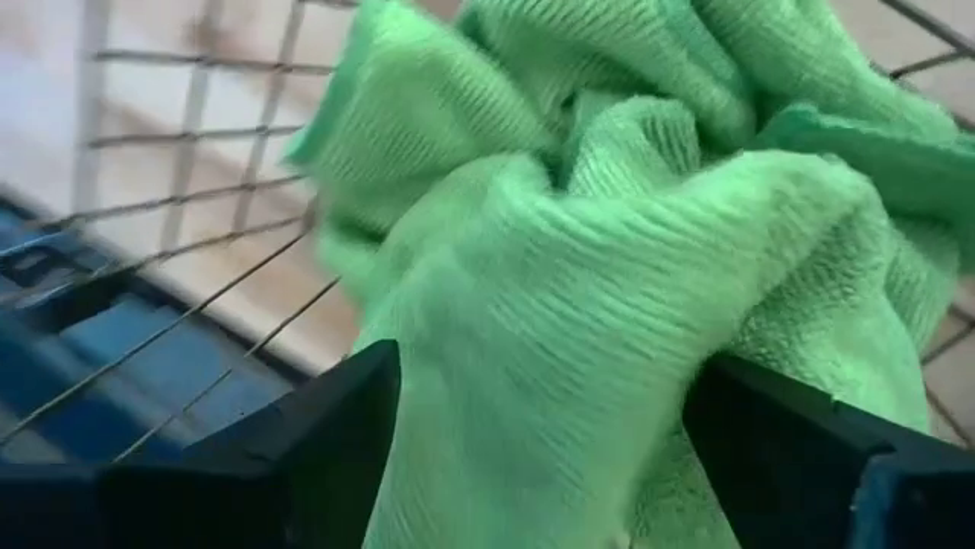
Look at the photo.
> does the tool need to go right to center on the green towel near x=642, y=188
yes
